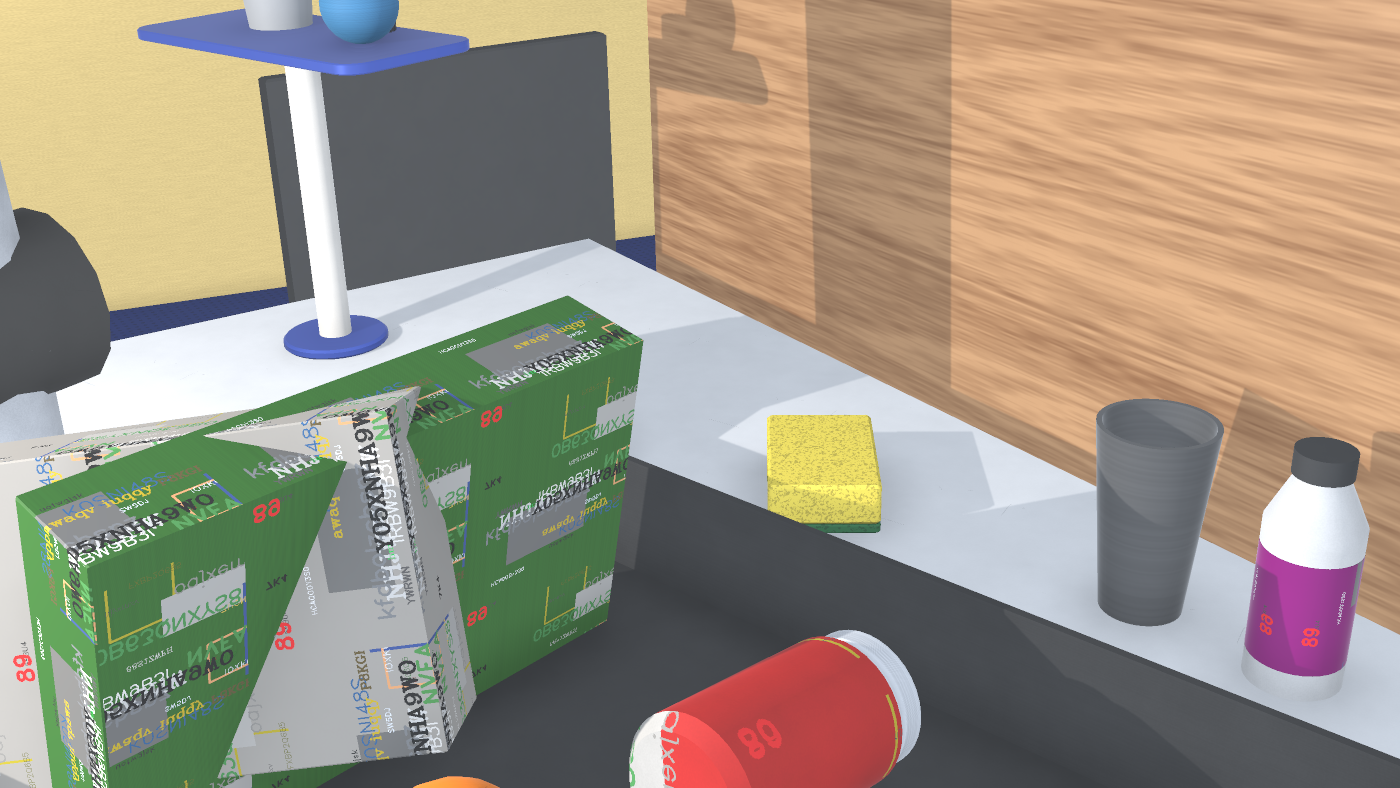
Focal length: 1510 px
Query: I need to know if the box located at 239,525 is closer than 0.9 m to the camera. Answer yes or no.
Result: Yes.
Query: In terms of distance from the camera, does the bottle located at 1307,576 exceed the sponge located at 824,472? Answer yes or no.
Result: No.
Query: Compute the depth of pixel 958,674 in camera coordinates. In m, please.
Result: About 0.745 m.
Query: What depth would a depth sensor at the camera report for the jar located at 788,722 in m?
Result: About 0.598 m.
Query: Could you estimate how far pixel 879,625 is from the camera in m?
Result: About 0.772 m.
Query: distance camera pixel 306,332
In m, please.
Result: About 1.252 m.
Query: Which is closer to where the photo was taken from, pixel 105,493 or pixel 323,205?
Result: Pixel 105,493.
